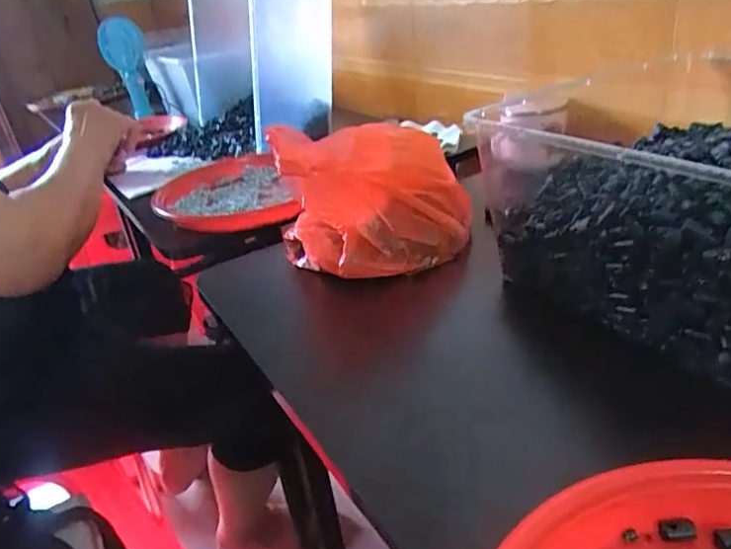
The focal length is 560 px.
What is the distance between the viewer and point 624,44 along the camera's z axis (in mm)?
653

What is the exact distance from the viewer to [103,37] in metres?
1.16

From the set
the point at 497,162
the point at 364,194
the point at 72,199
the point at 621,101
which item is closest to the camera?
the point at 364,194

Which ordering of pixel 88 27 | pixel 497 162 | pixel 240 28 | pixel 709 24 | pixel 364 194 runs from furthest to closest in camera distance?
pixel 88 27, pixel 240 28, pixel 497 162, pixel 709 24, pixel 364 194

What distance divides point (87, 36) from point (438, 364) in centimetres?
195.9

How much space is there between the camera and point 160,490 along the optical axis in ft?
4.03

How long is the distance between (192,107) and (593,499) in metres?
1.07

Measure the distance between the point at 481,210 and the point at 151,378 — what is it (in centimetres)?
51.7

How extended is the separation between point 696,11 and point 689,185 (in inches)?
12.82

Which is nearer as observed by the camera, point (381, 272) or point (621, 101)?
point (381, 272)

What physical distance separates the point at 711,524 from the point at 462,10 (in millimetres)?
756

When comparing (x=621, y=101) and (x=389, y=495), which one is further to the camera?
(x=389, y=495)

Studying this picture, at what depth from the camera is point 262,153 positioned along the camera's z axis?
817 millimetres

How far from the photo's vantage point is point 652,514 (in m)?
0.27

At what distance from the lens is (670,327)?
35.6 cm

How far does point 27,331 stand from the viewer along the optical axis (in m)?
0.75

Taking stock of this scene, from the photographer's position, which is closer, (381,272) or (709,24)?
(381,272)

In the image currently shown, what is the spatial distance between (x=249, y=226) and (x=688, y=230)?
1.500 ft

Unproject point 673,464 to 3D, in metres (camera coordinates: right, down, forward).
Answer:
(0.150, 0.093, 0.272)

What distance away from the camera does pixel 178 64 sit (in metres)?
1.09

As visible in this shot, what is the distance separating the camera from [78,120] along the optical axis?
0.80 meters

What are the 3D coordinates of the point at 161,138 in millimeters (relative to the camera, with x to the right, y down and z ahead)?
(-398, -265, 1092)

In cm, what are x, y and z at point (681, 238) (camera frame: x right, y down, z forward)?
(18.5, -2.1, 32.7)
